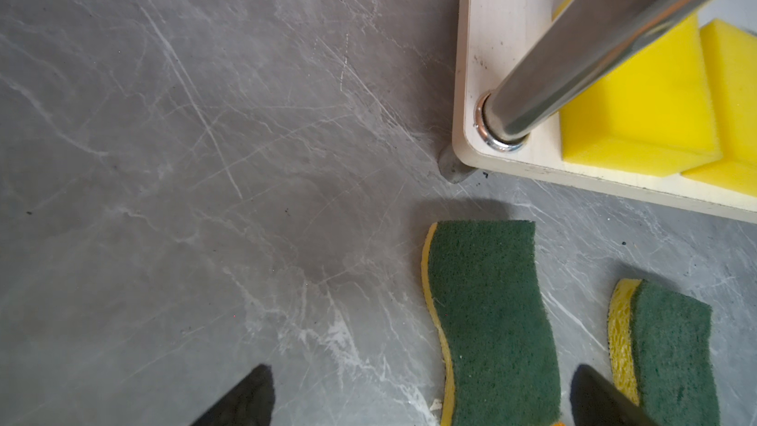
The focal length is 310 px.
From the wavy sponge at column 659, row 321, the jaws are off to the left as seen in the photo.
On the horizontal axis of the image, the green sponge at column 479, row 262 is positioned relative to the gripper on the right.
